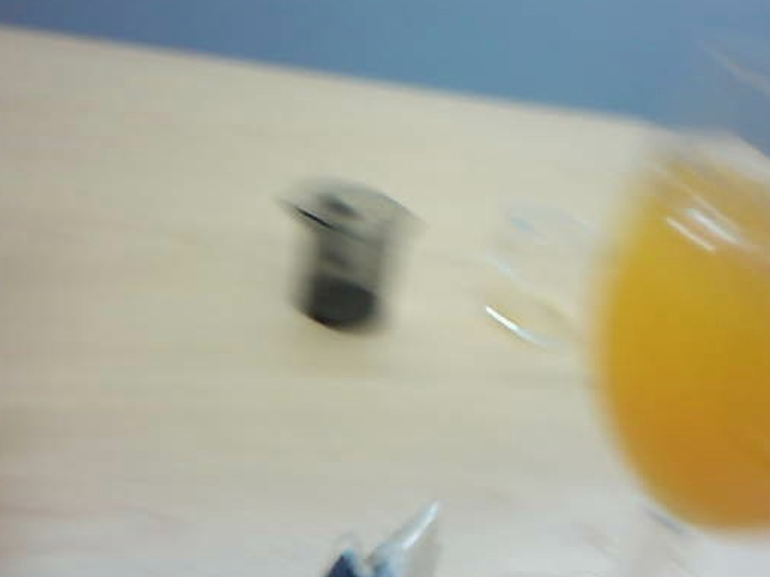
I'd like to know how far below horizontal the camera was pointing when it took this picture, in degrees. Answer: 32
